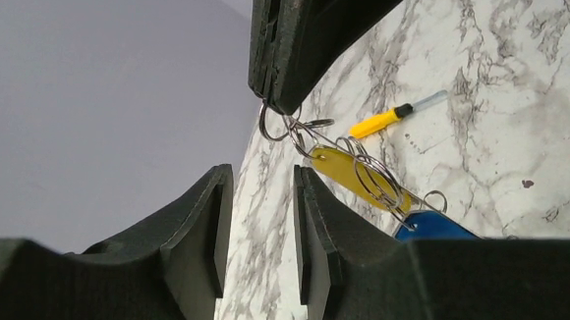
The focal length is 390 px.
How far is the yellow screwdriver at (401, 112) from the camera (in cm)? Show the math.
Actual size ≈ 14.0 cm
Edges: (349, 135), (446, 93)
Size in the image = √((446 − 349)² + (135 − 93)²) = 106 px
Depth = focal length × actual size ÷ size in the image = 390 × 14.0 ÷ 106 = 51.5 cm
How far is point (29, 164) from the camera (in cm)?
60.8
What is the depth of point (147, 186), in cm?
70.9
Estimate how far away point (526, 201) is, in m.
0.317
